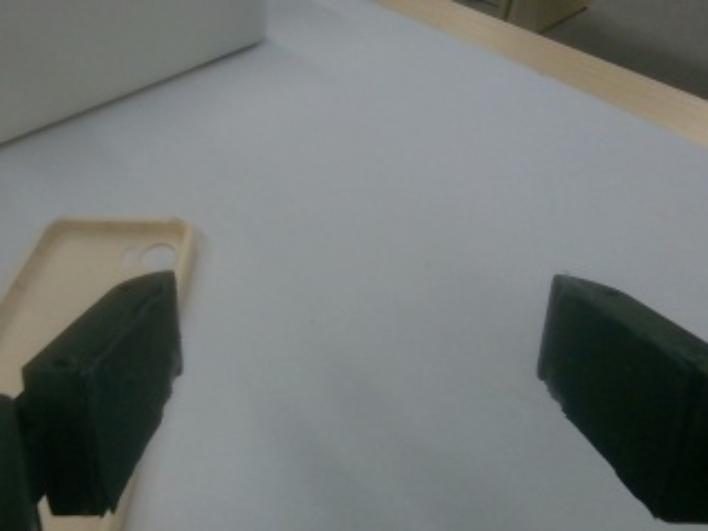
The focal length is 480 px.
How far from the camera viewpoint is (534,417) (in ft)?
0.640

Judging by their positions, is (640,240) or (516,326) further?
(640,240)

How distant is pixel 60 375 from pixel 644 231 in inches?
10.94

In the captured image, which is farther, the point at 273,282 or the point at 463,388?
the point at 273,282

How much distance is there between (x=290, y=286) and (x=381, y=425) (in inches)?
3.08

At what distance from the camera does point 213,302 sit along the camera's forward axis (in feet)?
0.729

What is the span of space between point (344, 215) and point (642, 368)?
0.198 metres

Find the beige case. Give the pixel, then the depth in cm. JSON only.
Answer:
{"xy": [58, 299], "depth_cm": 21.7}

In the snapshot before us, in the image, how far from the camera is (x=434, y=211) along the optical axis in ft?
0.874

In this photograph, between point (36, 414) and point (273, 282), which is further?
point (273, 282)

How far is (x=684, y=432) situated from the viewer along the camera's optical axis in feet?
0.223

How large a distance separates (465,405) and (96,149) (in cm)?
26.1

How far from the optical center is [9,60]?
26.0 cm

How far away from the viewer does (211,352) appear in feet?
0.675

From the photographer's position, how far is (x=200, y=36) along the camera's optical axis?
33.7 centimetres

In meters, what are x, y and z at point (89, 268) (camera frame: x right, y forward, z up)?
(-0.132, 0.230, -0.002)

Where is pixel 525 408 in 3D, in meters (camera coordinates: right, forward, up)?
(0.068, 0.197, -0.057)

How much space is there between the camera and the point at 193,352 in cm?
20.5
